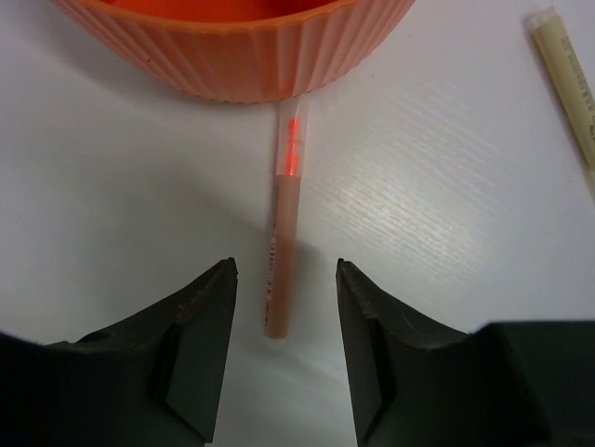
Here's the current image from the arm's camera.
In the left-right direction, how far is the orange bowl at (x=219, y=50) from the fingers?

Left: 1.5 centimetres.

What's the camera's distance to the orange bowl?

Roughly 9.8 centimetres.

